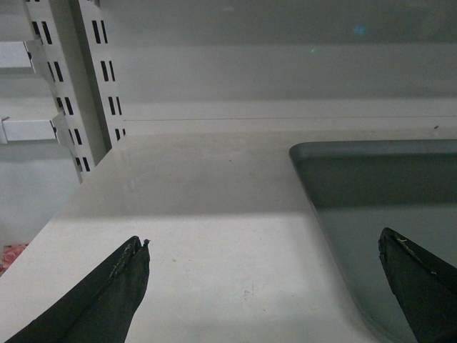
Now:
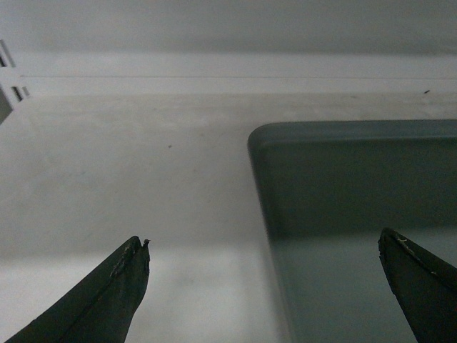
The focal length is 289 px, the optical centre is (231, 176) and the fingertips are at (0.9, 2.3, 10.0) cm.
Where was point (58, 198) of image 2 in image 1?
[156, 187]
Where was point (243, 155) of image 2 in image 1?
[285, 165]
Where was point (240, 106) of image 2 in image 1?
[280, 138]
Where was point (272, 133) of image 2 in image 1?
[307, 149]
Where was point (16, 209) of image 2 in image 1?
[129, 192]
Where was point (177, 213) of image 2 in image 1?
[240, 196]
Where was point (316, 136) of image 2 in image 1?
[341, 151]
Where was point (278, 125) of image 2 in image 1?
[310, 144]
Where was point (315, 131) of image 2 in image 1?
[340, 148]
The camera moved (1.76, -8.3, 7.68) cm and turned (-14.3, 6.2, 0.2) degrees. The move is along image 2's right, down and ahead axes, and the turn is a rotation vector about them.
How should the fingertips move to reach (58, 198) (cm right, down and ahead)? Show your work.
Same point in image 1: (156, 187)
Lens distortion: small
With the camera's turn undone = (156, 187) rotated by (14.3, -6.2, -0.2) degrees = (119, 113)
Shift in y = 113 - 198 = -85 px
Pixels from centre = 113 - 176 = -63 px
Depth = (focal length · move down - pixels from centre · move ahead) / shift = (289 · (-8.3) - (-63) · 7.68) / (-85) = (-2398.7 - (-483.84)) / (-85) = -1914.86 / (-85) = 22.5 cm
Right of the camera = (x - centre x) · depth / focal length = (58 - 231) · 22.5 / 289 = -13.5 cm
Down from the camera = (y - centre y) · depth / focal length = (198 - 176) · 22.5 / 289 = 1.7 cm
Offset = (right, down, depth) - fingertips = (-13.5, 1.7, 22.5) - (0.9, 2.3, 10.0) = (-14.4, -0.6, 12.5) cm
Between the fingers? no
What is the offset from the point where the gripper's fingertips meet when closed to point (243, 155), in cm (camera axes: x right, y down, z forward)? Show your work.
Same point in image 1: (285, 165)
Lens distortion: small
With the camera's turn undone = (285, 165) rotated by (14.3, -6.2, -0.2) degrees = (254, 91)
Shift in y = 91 - 155 = -64 px
Pixels from centre = 91 - 176 = -85 px
Depth = (focal length · move down - pixels from centre · move ahead) / shift = (289 · (-8.3) - (-85) · 7.68) / (-64) = (-2398.7 - (-652.8)) / (-64) = -1745.9 / (-64) = 27.3 cm
Right of the camera = (x - centre x) · depth / focal length = (243 - 231) · 27.3 / 289 = 1.1 cm
Down from the camera = (y - centre y) · depth / focal length = (155 - 176) · 27.3 / 289 = -2.0 cm
Offset = (right, down, depth) - fingertips = (1.1, -2.0, 27.3) - (0.9, 2.3, 10.0) = (0.2, -4.3, 17.3) cm
Between the fingers? no
